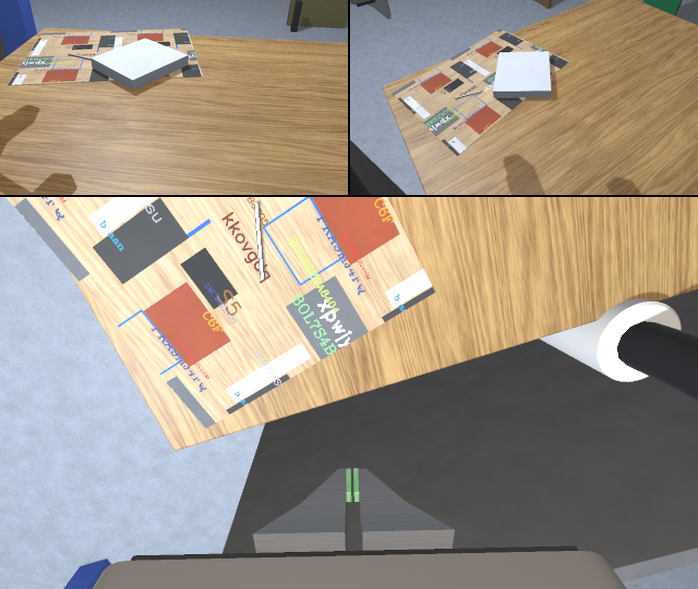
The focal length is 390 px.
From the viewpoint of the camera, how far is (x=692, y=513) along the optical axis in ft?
1.224

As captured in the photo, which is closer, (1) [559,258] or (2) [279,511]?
(1) [559,258]

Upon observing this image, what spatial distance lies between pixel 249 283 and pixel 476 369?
537mm

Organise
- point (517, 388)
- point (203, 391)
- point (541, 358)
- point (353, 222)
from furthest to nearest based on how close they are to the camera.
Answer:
point (541, 358) → point (517, 388) → point (203, 391) → point (353, 222)

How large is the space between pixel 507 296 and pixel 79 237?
43.1 cm

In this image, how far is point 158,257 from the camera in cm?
38.8

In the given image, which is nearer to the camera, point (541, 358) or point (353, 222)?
point (353, 222)

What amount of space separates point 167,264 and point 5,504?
1.720 m

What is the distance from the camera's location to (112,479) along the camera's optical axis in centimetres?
150.8

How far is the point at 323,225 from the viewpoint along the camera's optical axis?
0.383 metres

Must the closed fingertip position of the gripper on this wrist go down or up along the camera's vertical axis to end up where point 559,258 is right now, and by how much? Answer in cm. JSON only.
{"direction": "up", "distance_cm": 17.1}

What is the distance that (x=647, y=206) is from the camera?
1.277 feet

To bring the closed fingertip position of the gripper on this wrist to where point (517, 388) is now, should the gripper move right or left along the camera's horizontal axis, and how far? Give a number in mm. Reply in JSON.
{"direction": "right", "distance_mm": 287}

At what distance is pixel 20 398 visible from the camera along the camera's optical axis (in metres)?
1.362

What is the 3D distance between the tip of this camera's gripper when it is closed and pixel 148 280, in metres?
0.344

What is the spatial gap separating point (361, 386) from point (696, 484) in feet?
1.168

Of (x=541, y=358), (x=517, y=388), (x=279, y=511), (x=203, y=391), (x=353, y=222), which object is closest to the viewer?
(x=353, y=222)

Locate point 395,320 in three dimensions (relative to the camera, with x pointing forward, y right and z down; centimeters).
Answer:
(42.3, 5.0, -7.8)

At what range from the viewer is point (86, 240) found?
0.379 m

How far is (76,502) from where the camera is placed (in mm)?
1542

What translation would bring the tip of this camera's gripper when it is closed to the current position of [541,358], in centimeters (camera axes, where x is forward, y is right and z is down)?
(58.6, 36.3, -9.7)

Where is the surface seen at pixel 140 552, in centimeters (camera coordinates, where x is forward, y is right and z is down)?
(165.4, -87.7, 67.1)

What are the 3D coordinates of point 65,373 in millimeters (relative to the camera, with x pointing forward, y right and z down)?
(1336, -959, -65)

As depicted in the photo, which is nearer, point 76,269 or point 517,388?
point 76,269

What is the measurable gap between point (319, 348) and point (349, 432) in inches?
12.59

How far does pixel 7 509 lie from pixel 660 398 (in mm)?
2075

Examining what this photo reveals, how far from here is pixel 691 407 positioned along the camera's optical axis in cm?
50.1
